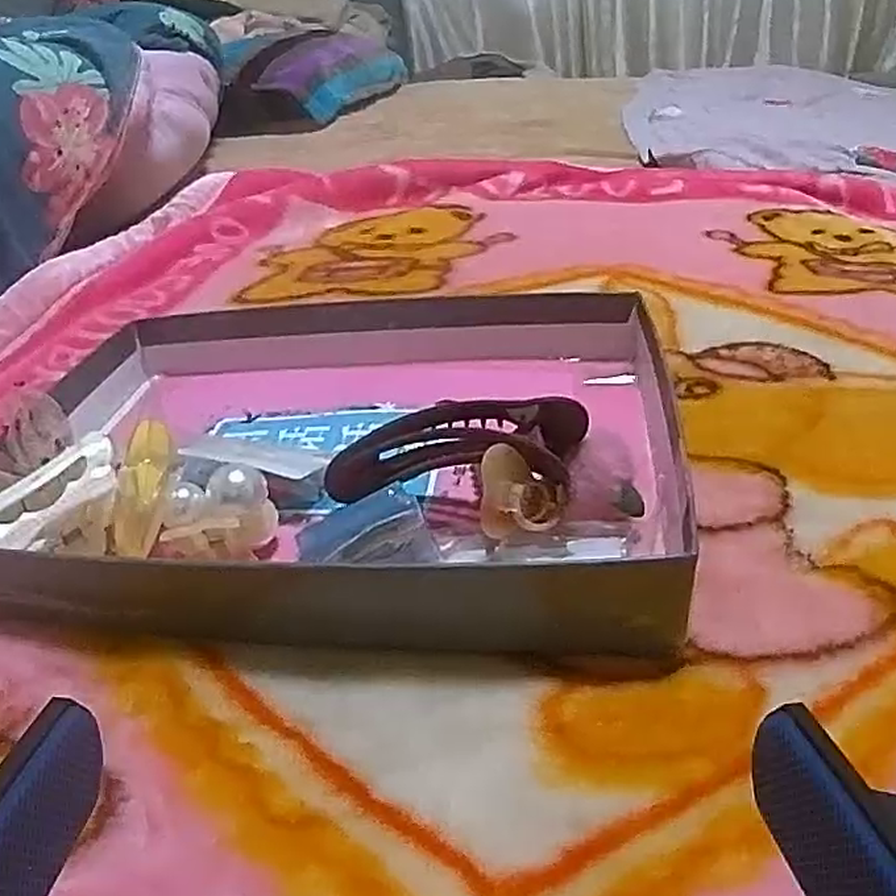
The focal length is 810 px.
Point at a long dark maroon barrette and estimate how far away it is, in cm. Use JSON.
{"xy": [451, 434], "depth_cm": 30.2}
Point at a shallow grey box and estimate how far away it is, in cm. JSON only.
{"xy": [627, 606], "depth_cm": 24.2}
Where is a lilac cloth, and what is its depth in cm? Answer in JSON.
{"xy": [766, 136], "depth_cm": 85.4}
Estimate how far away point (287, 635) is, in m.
0.269
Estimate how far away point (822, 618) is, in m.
0.254
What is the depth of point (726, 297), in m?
0.495
